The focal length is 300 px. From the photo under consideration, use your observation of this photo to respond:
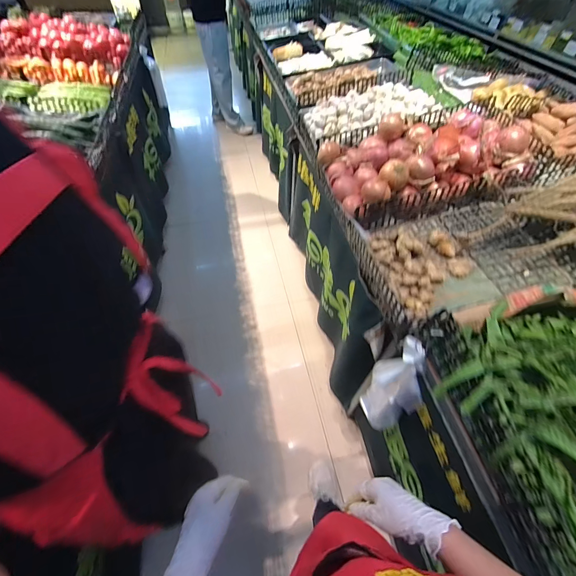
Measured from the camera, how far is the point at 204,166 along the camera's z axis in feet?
8.028

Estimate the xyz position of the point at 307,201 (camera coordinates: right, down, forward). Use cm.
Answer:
(9.8, -43.7, 149.8)

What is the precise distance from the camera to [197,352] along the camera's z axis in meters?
1.448

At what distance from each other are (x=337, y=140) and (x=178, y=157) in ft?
6.182

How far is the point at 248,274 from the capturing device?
1771 millimetres

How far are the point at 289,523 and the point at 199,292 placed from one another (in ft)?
3.522

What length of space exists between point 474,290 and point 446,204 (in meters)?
0.317

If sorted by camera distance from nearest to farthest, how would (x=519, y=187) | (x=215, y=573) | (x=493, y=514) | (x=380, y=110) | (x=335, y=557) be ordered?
(x=335, y=557) → (x=493, y=514) → (x=519, y=187) → (x=215, y=573) → (x=380, y=110)

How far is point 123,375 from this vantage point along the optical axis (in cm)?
38.3

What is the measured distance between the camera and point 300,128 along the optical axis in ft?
4.294

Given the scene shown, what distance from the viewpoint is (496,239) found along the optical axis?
846 millimetres

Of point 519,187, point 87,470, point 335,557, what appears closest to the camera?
point 87,470

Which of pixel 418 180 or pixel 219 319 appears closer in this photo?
pixel 418 180

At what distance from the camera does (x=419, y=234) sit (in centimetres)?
90.3

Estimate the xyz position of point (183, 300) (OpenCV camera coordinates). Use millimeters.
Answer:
(-537, 67, 1526)

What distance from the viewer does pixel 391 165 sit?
85.9 cm

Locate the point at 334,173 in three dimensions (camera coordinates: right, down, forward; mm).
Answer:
(157, -387, 998)

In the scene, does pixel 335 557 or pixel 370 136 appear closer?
pixel 335 557

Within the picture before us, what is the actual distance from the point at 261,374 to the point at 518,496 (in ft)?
3.547

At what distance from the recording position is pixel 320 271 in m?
1.463

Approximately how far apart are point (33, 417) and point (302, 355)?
1307 millimetres

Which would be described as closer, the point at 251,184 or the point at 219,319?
the point at 219,319

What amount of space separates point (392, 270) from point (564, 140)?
0.888 metres
